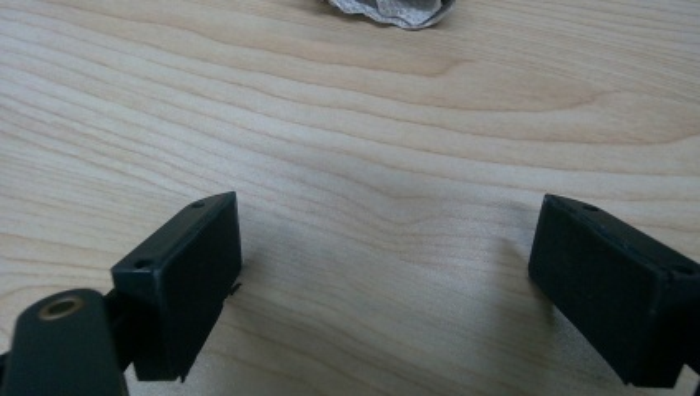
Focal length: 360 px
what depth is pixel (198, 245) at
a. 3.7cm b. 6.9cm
b
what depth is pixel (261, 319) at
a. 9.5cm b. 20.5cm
a
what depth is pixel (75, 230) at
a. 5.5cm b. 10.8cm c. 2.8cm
b
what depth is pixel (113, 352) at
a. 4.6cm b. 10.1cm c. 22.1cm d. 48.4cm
a
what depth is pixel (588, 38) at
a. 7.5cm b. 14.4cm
b
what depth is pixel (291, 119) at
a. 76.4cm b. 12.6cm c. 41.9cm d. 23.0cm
b
